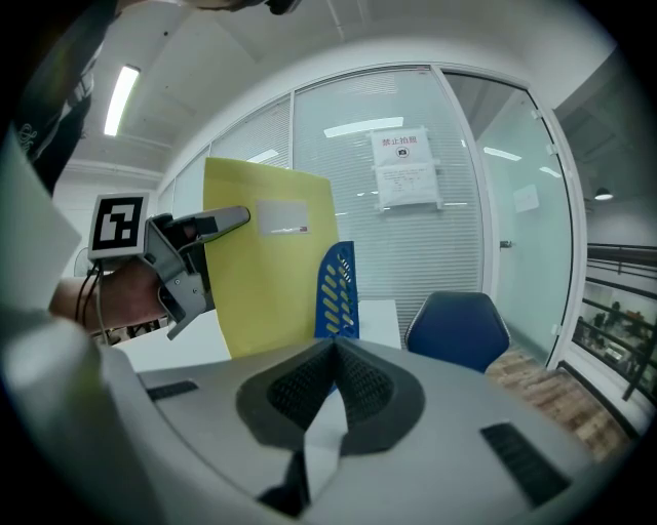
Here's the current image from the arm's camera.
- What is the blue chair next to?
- The blue chair is next to the glass door.
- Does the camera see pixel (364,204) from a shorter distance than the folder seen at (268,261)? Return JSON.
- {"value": false}
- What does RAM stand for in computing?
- Random access memory
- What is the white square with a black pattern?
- A fiducial marker
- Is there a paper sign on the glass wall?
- Yes, there is.
